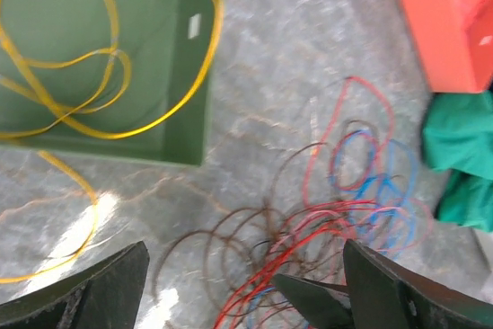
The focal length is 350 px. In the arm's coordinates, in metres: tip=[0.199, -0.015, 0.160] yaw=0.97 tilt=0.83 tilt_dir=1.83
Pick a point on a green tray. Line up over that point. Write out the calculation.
Green tray: at (58, 24)
Going straight down, the gripper lands at: (128, 183)
Offset right in the picture ≈ -0.035 m
Offset up in the picture ≈ 0.108 m
Picture right, in the arm's axes = (cos(yaw), sin(yaw)) = (cos(0.97), sin(0.97)) = (0.565, 0.825)
Picture up, in the arm's axes = (-sin(yaw), cos(yaw)) = (-0.825, 0.565)
Move = offset right × picture right + offset up × picture up = -0.035 × (0.565, 0.825) + 0.108 × (-0.825, 0.565) = (-0.109, 0.032) m
Target = tip + move = (0.199, -0.015) + (-0.109, 0.032) = (0.090, 0.017) m
Distance to move = √((-0.109)² + 0.032²) = 0.114 m
Lined up before the move (within 0.02 m)? 0.114 ≥ 0.02, so no
